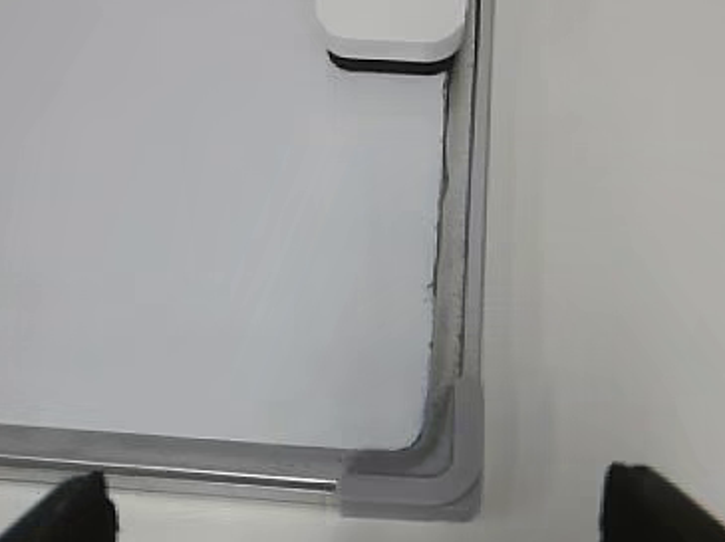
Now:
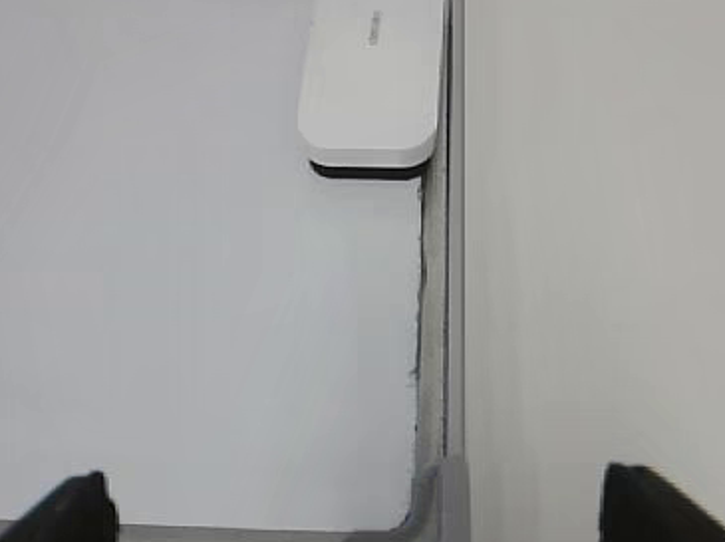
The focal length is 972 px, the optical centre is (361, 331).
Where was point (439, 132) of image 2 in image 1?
[468, 22]
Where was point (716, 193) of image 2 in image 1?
out of view
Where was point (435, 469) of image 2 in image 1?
[449, 390]
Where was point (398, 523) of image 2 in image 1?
[409, 442]
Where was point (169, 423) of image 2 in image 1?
[176, 330]
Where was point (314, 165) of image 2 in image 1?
[333, 57]
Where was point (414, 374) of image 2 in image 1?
[431, 287]
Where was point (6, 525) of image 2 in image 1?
[10, 428]
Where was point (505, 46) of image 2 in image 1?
out of view
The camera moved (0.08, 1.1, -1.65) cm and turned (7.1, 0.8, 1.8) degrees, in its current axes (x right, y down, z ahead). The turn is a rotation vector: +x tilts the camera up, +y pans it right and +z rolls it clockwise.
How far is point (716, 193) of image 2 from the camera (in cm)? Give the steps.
In image 1: out of view, so can't triangulate
Estimated depth ≈ 44.4 cm
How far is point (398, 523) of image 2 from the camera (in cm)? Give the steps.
In image 1: (409, 442)
Lens distortion: small
Without the rotation = (409, 442) rotated by (-7.1, -0.8, -1.8) degrees = (402, 565)
Shift in y = 565 − 523 = 42 px
Pixels from centre = 565 − 331 = 234 px
Depth = (focal length × move down − pixels from centre × move ahead) / shift = (972 × 1.1 − 234 × (-1.65)) / 42 = (1069.2 − (-386.1)) / 42 = 1455.3 / 42 = 34.6 cm
